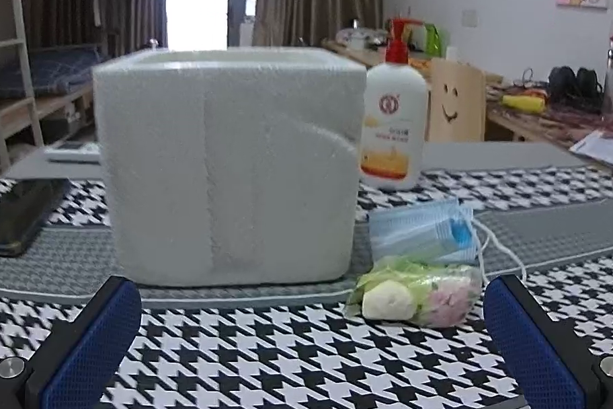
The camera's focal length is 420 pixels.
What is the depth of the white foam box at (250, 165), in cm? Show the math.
Physical size ≈ 16.9 cm
Opposite edges: (104, 170), (357, 163)
Apparent size = √((357 - 104)² + (170 - 163)²) = 253 px
Depth = focal length × physical size / apparent size = 420 × 16.9 / 253 = 28.1 cm
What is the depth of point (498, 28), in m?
1.834
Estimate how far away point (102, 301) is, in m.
0.090
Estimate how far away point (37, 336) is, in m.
0.215
